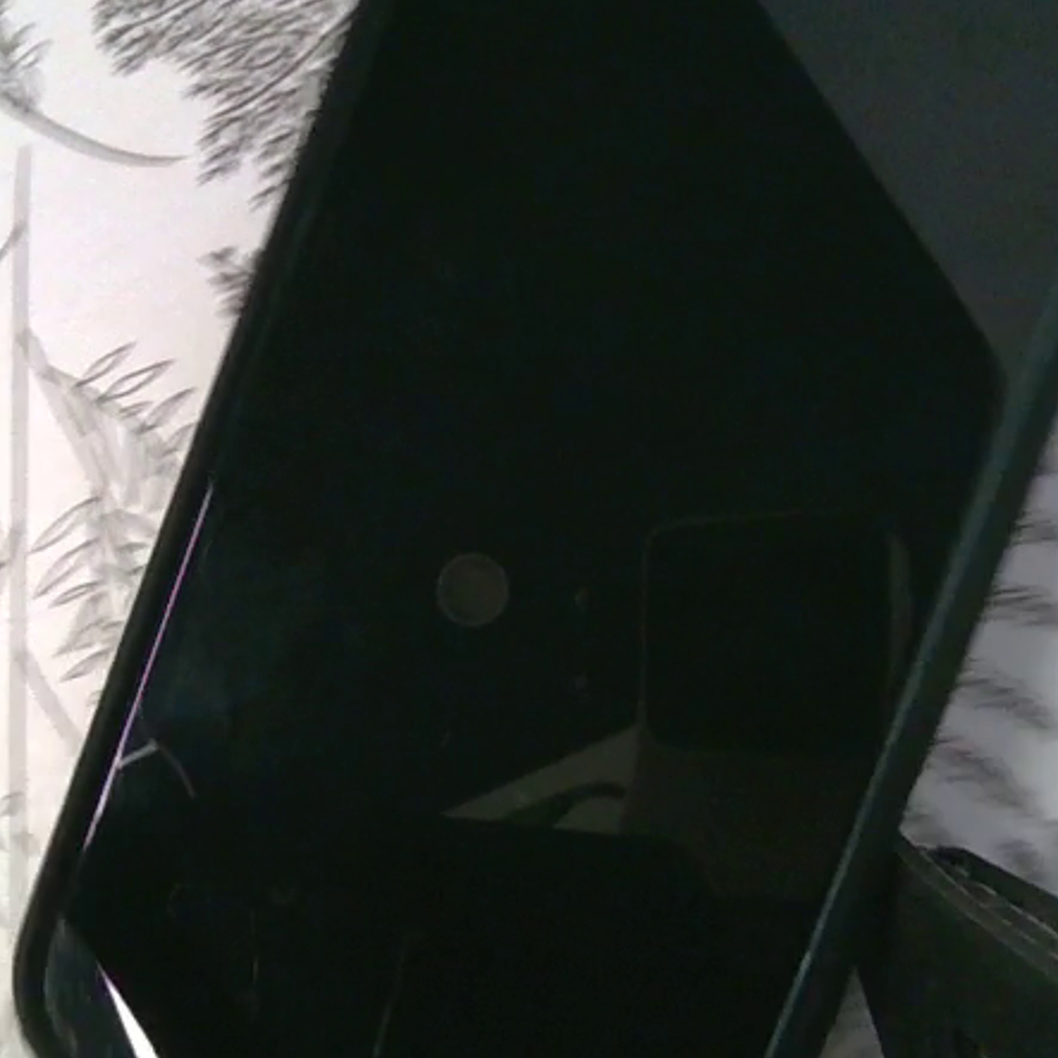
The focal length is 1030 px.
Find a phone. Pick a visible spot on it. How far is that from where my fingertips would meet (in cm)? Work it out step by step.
Where the fingertips would meet: pixel (407, 921), depth ≈ 9.5 cm
Phone: pixel (624, 428), depth ≈ 10.5 cm
Forward = object depth - fingertip depth = 10.5 - 9.5 = 1.0 cm
Right of the fingertips ≈ 2.2 cm
Down from the fingertips ≈ -4.7 cm
Distance = sqrt(forward^2 + right^2 + down^2) = sqrt(1.0^2 + 2.2^2 + (-4.7)^2) = 5.3 cm
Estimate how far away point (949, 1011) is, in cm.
8.7
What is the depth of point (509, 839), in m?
0.105
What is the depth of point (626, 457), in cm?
10.5
